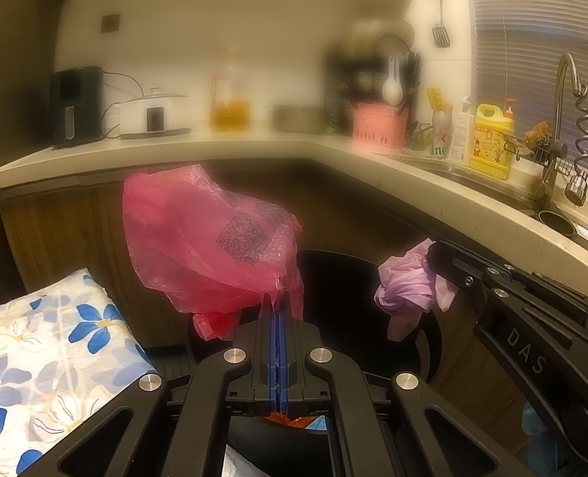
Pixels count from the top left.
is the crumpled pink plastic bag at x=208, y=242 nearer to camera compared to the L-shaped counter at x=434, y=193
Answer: Yes
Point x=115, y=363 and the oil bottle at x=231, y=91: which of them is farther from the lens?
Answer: The oil bottle at x=231, y=91
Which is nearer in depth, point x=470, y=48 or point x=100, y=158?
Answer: Point x=100, y=158
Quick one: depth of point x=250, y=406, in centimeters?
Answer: 6.6 cm
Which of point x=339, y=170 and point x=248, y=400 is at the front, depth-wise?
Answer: Point x=248, y=400
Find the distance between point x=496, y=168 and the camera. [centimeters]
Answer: 65.4 cm
